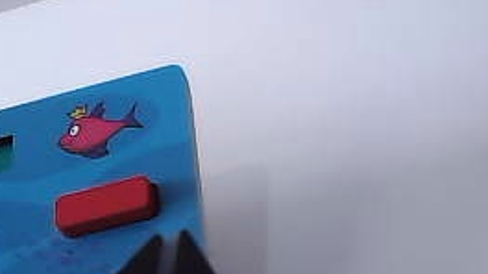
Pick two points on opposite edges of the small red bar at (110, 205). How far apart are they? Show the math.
True size: about 3.4 cm
Opposite edges: (54, 220), (157, 193)
Apparent size = sqrt((157 - 54)^2 + (220 - 193)^2) = 106 px
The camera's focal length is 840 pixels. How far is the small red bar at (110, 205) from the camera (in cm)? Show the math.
Depth = focal length * true size / apparent size = 840 * 3.4 / 106 = 26.9 cm
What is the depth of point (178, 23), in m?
0.492
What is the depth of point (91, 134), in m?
0.290
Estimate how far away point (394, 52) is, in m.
0.390
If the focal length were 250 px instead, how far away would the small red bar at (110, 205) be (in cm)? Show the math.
Depth = focal length * true size / apparent size = 250 * 3.4 / 106 = 8.0 cm
